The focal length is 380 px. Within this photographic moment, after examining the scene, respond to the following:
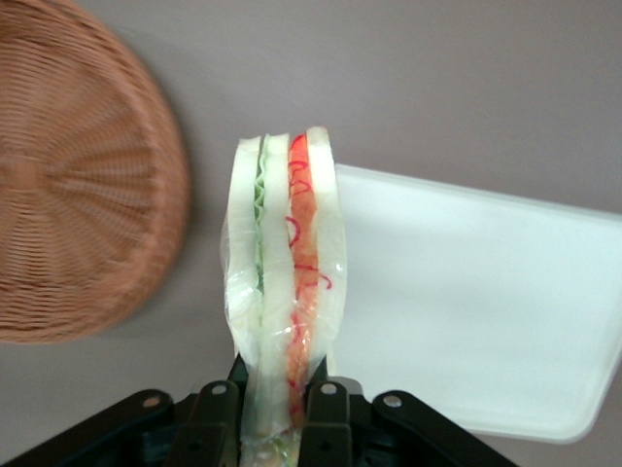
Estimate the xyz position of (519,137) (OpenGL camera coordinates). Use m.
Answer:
(0.200, 0.098, -0.364)

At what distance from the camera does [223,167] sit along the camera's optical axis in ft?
1.17

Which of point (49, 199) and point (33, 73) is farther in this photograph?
point (49, 199)

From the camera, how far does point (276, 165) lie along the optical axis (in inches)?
5.76

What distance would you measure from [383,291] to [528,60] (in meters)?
0.26

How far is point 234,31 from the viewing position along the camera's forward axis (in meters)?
0.33

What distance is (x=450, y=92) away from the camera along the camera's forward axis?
0.35 m

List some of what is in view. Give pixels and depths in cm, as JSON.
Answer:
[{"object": "sandwich", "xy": [286, 282], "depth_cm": 12.8}, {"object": "cream tray", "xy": [486, 303], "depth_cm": 40.2}, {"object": "reddish-brown woven basket", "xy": [78, 186], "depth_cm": 34.5}]

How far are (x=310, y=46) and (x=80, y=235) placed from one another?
27.7 cm

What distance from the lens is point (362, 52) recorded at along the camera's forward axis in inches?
13.37

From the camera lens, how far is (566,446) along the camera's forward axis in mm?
451

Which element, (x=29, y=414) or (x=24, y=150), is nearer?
(x=24, y=150)

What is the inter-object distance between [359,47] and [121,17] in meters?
0.21

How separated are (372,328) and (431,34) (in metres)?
0.29

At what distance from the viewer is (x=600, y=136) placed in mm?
368

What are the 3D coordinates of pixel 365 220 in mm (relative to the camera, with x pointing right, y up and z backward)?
(52, 18, -375)

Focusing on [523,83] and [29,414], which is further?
[29,414]

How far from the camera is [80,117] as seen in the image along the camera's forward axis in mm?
329
